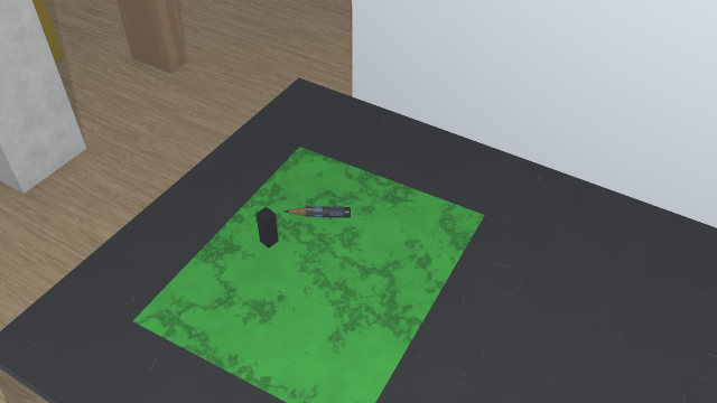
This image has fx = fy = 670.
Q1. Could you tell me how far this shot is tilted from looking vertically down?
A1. 45 deg

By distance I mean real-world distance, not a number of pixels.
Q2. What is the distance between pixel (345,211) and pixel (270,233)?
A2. 123 mm

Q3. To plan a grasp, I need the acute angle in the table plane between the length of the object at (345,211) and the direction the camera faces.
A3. 89 deg

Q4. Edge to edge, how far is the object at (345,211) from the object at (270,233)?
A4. 45 mm

